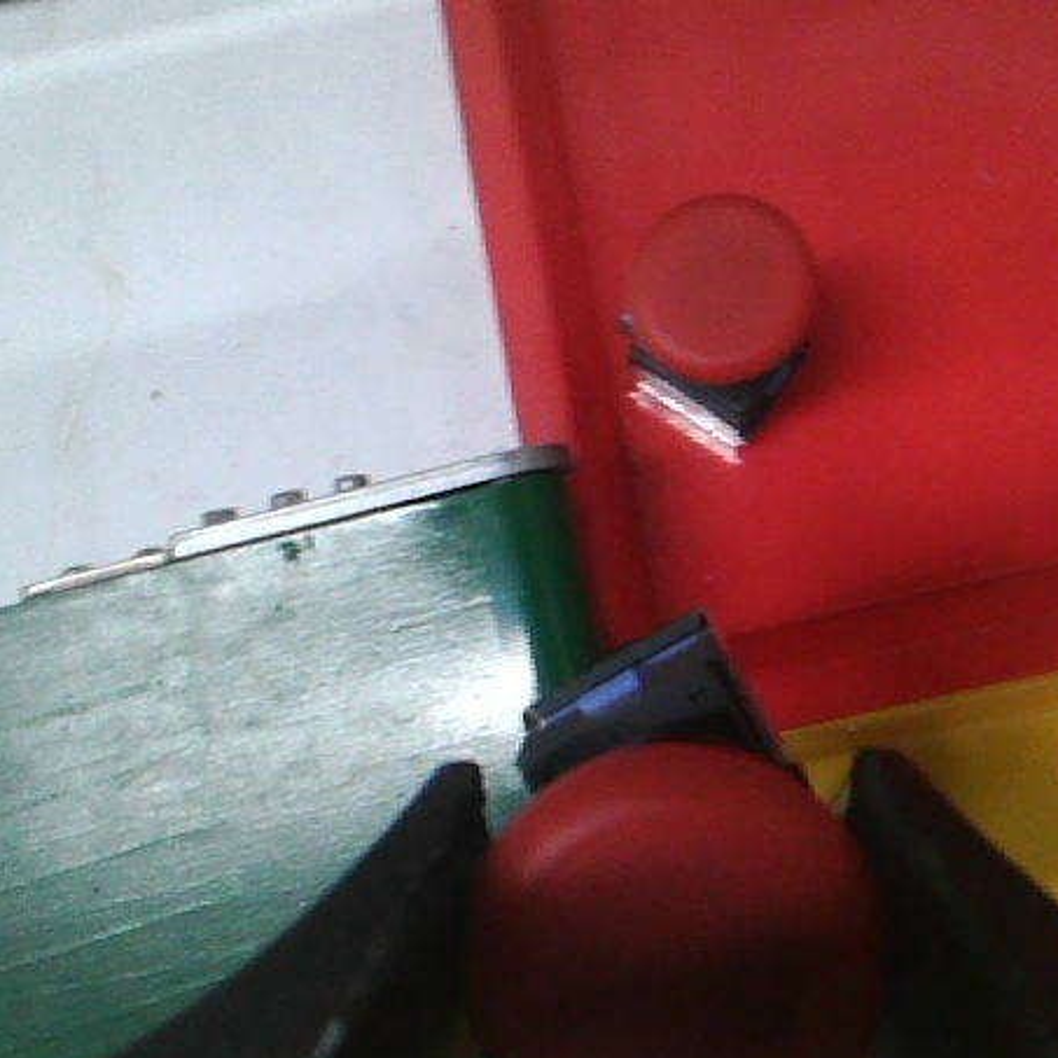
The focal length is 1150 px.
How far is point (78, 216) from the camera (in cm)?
31.5
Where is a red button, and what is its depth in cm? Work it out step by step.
Location: (725, 274)
Opposite edges: (629, 290), (816, 290)
Size in pixels = 816 - 629 = 187 px
True size ≈ 3.7 cm
Depth = focal length * true size / size in pixels = 1150 * 3.7 / 187 = 22.8 cm
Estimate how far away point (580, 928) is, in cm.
9.2
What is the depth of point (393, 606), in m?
0.23
